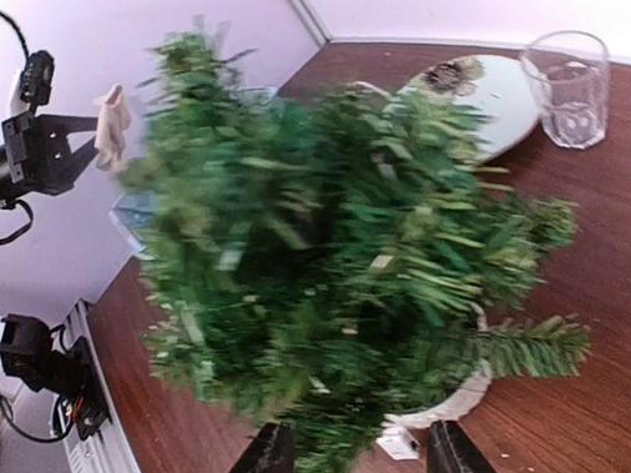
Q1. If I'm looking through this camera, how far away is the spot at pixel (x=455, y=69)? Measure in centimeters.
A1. Depth: 49.1 cm.

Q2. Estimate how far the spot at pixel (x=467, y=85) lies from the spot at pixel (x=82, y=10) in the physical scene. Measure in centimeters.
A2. They're about 61.6 cm apart.

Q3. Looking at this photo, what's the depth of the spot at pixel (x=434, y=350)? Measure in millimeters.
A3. Its depth is about 141 mm.

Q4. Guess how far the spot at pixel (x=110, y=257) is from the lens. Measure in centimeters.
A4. Depth: 74.6 cm.

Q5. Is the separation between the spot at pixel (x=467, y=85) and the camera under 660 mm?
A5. Yes

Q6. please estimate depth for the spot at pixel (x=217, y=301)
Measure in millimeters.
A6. It's roughly 135 mm from the lens.

